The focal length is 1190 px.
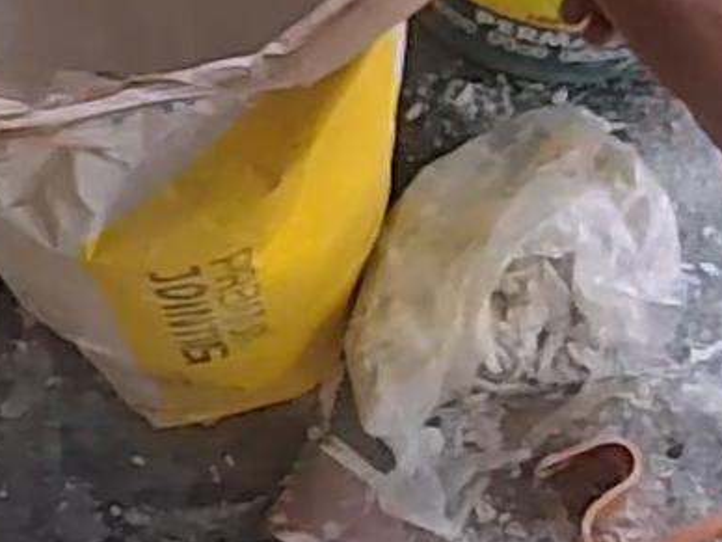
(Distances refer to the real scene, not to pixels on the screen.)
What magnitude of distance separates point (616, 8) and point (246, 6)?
33.3 cm

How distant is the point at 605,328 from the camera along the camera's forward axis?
0.718 m

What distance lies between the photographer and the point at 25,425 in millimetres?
761

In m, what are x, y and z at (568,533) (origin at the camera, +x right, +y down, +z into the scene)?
(0.128, 0.162, 0.732)

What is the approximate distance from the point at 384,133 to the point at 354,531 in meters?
0.236

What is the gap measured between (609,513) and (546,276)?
15.1cm

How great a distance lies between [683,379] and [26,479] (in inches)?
16.67

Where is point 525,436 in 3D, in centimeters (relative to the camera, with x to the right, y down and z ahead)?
(10.2, 10.3, 73.5)

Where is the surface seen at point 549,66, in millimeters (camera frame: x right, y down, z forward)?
(130, -141, 821)

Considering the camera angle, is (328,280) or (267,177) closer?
(267,177)

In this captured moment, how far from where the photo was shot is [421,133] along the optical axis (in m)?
0.823

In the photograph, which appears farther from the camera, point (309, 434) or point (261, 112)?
point (309, 434)

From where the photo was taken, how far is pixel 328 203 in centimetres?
63.6

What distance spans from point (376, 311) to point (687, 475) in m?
0.224

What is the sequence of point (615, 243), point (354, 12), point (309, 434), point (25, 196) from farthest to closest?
point (309, 434), point (615, 243), point (25, 196), point (354, 12)

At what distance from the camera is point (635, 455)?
73.1cm

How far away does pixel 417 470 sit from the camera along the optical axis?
673 mm

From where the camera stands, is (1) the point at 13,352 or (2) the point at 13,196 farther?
(1) the point at 13,352

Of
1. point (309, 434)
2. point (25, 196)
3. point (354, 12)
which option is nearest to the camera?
point (354, 12)

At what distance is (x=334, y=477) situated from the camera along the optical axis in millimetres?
727

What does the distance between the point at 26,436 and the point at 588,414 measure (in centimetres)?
35.6

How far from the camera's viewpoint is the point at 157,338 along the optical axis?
0.654 m

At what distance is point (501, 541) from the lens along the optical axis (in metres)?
0.732
